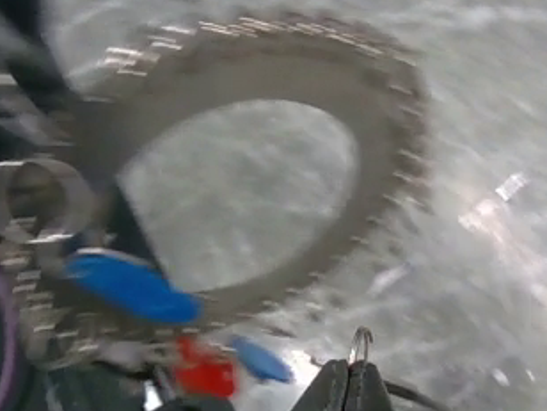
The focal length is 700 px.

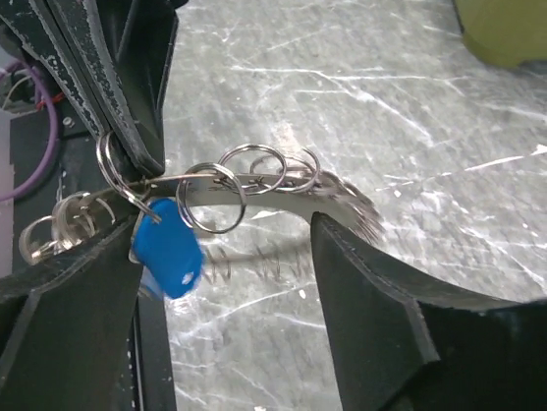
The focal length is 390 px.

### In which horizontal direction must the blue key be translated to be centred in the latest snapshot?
right

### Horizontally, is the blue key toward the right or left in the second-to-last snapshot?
left

